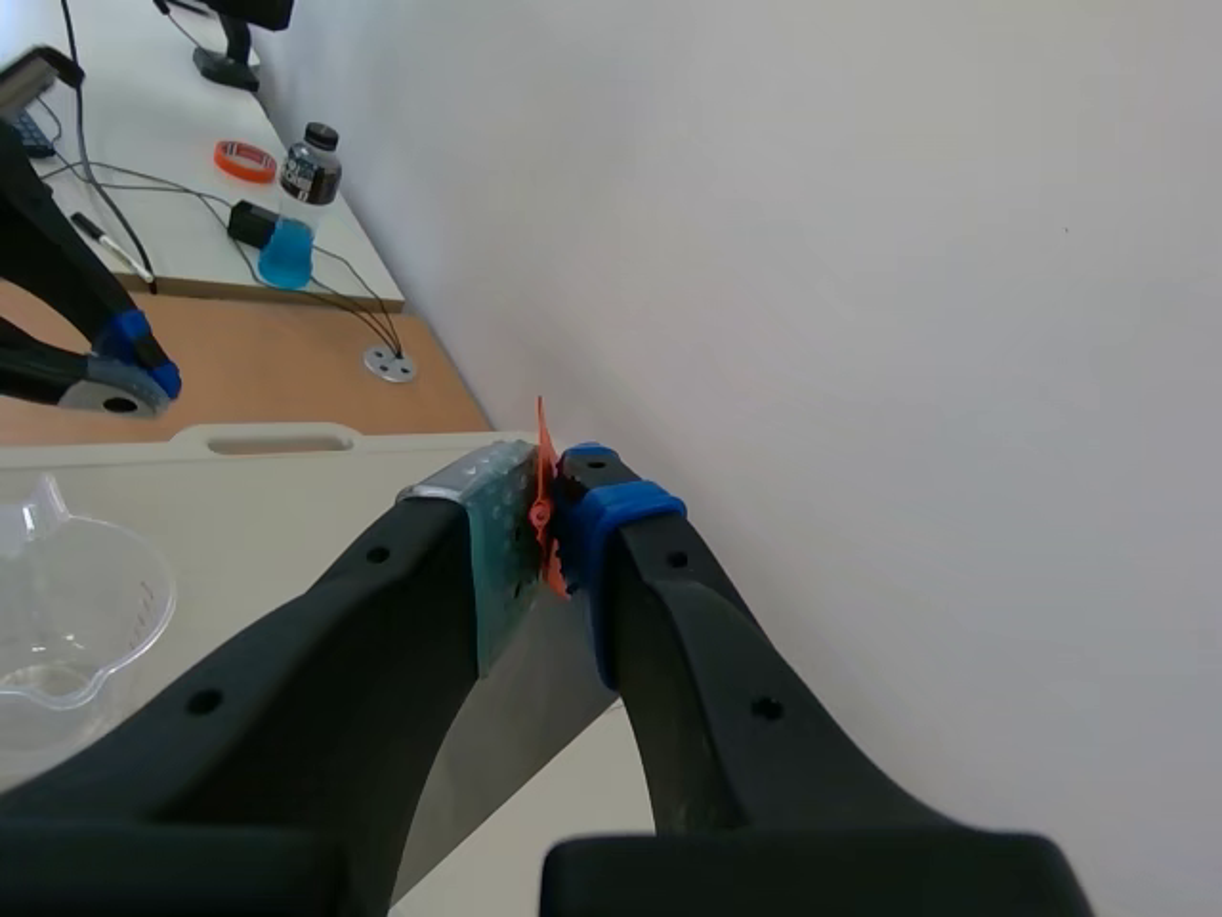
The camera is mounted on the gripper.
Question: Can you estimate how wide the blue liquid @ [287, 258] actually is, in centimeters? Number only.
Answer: 6.2

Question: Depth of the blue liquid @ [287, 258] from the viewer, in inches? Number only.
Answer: 39.7

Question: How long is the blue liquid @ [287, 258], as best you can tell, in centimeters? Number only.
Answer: 9.2

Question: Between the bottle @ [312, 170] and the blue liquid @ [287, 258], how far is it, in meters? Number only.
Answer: 0.138

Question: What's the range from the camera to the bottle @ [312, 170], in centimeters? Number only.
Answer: 92.6

